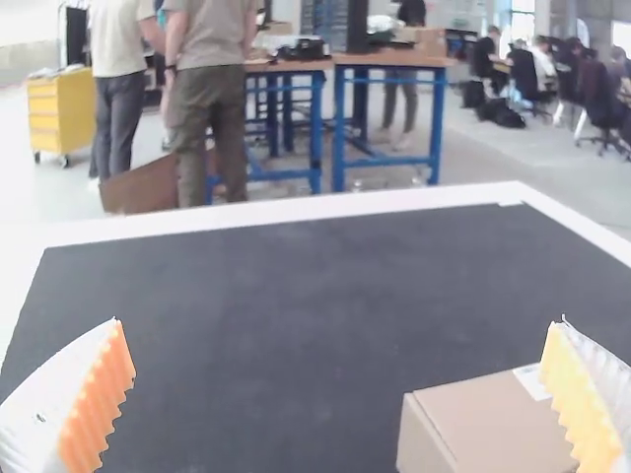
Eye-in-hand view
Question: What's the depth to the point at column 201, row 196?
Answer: ~262.0 cm.

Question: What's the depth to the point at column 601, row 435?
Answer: ~8.8 cm.

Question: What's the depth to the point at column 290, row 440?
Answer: ~47.2 cm.

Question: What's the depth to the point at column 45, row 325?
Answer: ~62.7 cm.

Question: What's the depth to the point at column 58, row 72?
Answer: ~436.7 cm.

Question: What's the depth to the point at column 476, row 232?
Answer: ~96.2 cm.

